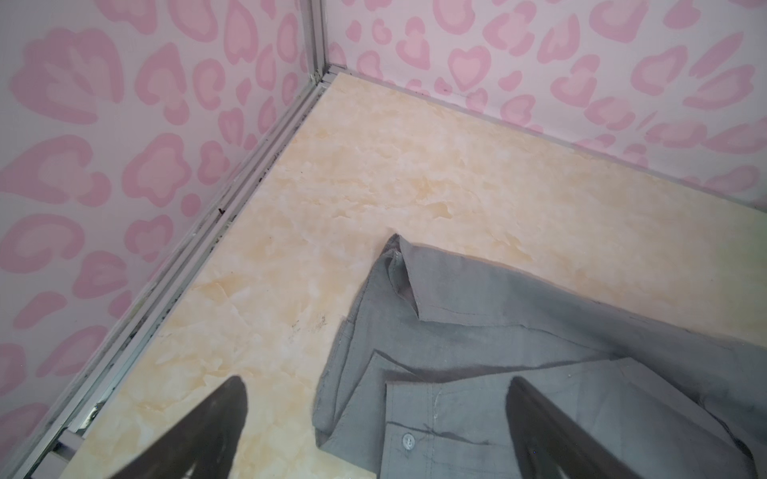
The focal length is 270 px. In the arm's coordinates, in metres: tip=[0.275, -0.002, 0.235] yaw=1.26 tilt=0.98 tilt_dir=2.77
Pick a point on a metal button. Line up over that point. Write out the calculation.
Metal button: at (408, 441)
Spot straight below the gripper: (351, 399)
Error right in the image ~ 0.056 m
Error up in the image ~ -0.034 m
Image right, in the arm's axes = (cos(yaw), sin(yaw)) = (cos(1.26), sin(1.26)) = (0.306, 0.952)
Image up, in the arm's axes = (-sin(yaw), cos(yaw)) = (-0.952, 0.306)
Move = error right * image right + error up * image up = 0.056 * (0.306, 0.952) + (-0.034) * (-0.952, 0.306) = (0.050, 0.043) m
Goal = tip + move = (0.275, -0.002) + (0.050, 0.043) = (0.325, 0.041) m
Length of the move = sqrt(0.050**2 + 0.043**2) = 0.066 m
Lined up before the move (within 0.02 m)? 0.066 >= 0.02, so no
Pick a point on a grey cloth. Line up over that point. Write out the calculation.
Grey cloth: at (448, 320)
Spot straight below the gripper: (351, 399)
Error right in the image ~ 0.111 m
Error up in the image ~ 0.076 m
Image right, in the arm's axes = (cos(yaw), sin(yaw)) = (cos(1.26), sin(1.26)) = (0.306, 0.952)
Image up, in the arm's axes = (-sin(yaw), cos(yaw)) = (-0.952, 0.306)
Move = error right * image right + error up * image up = 0.111 * (0.306, 0.952) + 0.076 * (-0.952, 0.306) = (-0.038, 0.129) m
Goal = tip + move = (0.275, -0.002) + (-0.038, 0.129) = (0.237, 0.127) m
Length of the move = sqrt((-0.038)**2 + 0.129**2) = 0.134 m
Lined up before the move (within 0.02 m)? 0.134 >= 0.02, so no
